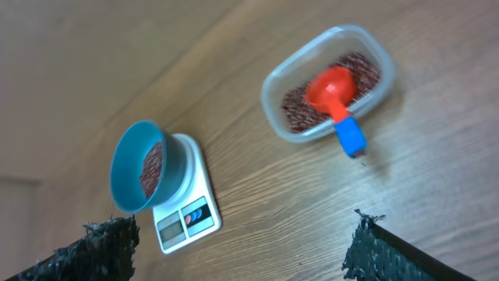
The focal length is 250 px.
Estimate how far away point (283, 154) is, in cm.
40.8
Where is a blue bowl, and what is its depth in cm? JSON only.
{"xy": [144, 133], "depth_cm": 50.1}
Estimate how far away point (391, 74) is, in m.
0.277
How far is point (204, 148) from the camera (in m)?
0.511
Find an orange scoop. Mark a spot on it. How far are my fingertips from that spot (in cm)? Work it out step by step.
Where the fingertips would meet: at (246, 232), depth ≈ 9.5 cm
Orange scoop: at (330, 94), depth ≈ 32.7 cm
Forward = object depth - fingertip depth = 32.7 - 9.5 = 23.2 cm
Right of the fingertips ≈ 10.7 cm
Down from the fingertips ≈ -9.3 cm
Straight-line distance = √(forward² + right² + down²) = √(23.2² + 10.7² + (-9.3)²) = 27.2 cm
